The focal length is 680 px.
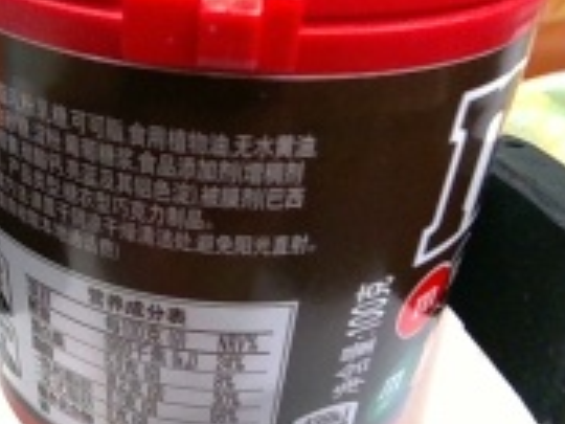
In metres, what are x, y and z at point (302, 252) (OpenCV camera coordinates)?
(0.002, 0.004, 0.066)

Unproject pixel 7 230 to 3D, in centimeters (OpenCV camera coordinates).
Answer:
(-3.0, 0.2, 7.0)

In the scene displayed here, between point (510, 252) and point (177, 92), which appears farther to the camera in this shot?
point (510, 252)

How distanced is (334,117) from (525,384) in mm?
50

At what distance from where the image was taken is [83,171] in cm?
6.1

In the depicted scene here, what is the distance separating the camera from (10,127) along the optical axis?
6.2 centimetres

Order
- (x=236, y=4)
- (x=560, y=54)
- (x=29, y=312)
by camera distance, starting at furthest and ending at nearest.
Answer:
1. (x=560, y=54)
2. (x=29, y=312)
3. (x=236, y=4)

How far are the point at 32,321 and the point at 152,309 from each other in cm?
1.7

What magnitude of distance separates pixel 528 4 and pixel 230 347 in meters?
0.042

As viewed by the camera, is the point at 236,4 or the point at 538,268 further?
the point at 538,268

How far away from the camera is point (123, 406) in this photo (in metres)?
0.076

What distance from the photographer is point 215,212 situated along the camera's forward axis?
0.202 ft

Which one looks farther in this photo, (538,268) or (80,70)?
(538,268)

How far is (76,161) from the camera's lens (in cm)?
6.0

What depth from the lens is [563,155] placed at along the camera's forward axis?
6.40 inches

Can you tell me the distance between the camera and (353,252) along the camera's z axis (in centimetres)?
6.8

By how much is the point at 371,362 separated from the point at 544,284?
0.023 meters

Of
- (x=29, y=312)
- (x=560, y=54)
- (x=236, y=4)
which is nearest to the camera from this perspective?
(x=236, y=4)

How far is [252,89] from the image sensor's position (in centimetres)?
5.5

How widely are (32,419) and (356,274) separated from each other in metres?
0.047

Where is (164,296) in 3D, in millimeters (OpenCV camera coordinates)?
(-12, 8, 67)

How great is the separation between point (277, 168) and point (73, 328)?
1.17 inches

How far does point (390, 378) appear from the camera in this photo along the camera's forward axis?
3.32 inches
